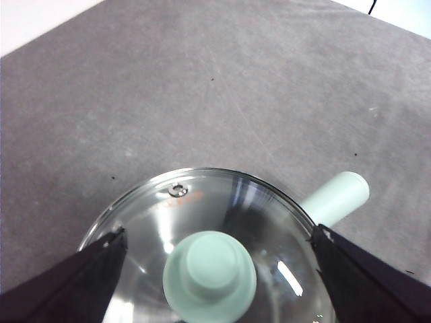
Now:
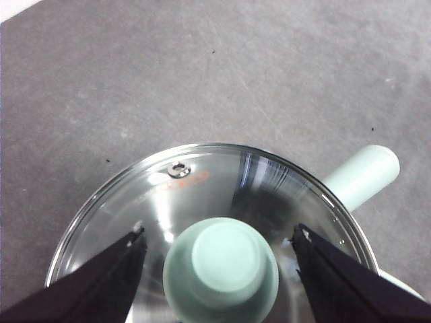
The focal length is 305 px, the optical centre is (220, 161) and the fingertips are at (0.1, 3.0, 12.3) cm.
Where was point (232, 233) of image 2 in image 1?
[218, 243]
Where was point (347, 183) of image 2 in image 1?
[323, 205]
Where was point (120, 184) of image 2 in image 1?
[128, 200]
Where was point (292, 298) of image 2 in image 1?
[273, 299]
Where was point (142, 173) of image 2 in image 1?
[146, 192]
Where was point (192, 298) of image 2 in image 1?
[186, 294]
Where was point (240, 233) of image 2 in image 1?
[224, 243]
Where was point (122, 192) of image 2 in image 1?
[129, 208]
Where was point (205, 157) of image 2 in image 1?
[201, 180]
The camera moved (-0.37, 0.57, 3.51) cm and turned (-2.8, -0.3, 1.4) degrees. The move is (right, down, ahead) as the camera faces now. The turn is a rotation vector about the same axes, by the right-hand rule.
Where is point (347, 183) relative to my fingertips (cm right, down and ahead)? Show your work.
In image 1: (323, 205)
Lens distortion: small
Without the rotation = (323, 205) rotated by (2.8, 0.3, -1.4) degrees = (325, 187)
Disparity in x = 325 - 347 = -22 px
Pixels from centre = 325 - 220 = 105 px
Depth = (focal length * move right - pixels from centre * move ahead) / disparity = (305 * (-0.37) - 105 * 3.51) / (-22) = (-112.85 - 368.55) / (-22) = -481.4 / (-22) = 21.9 cm
Right of the camera = (x - centre x) * depth / focal length = (347 - 220) * 21.9 / 305 = 9.1 cm
Down from the camera = (y - centre y) * depth / focal length = (183 - 161) * 21.9 / 305 = 1.6 cm
From the fingertips = (right, down, depth) - fingertips = (9.1, 1.6, 21.9) - (0.1, 3.0, 12.3) = (9.0, -1.4, 9.6) cm
If I closed now, would that point be between the fingertips? no
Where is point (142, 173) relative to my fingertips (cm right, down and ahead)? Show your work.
In image 1: (146, 192)
Lens distortion: small
Without the rotation = (146, 192) rotated by (2.8, 0.3, -1.4) degrees = (149, 179)
Disparity in x = 149 - 142 = 7 px, too small to triangulate
Estimated depth ≈ 17.2 cm
Right of the camera = (x - centre x) * depth / focal length = (142 - 220) * 17.2 / 305 = -4.4 cm
Down from the camera = (y - centre y) * depth / focal length = (173 - 161) * 17.2 / 305 = 0.7 cm
From the fingertips = (right, down, depth) - fingertips = (-4.4, 0.7, 17.2) - (0.1, 3.0, 12.3) = (-4.5, -2.3, 4.9) cm
If I closed now, would that point be between the fingertips? no
